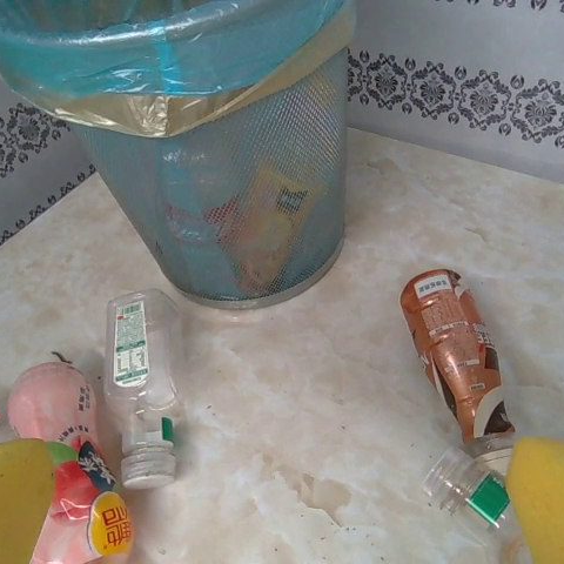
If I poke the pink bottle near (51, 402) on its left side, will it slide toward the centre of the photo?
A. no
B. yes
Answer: B. yes
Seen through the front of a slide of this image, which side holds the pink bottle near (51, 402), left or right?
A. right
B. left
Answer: B. left
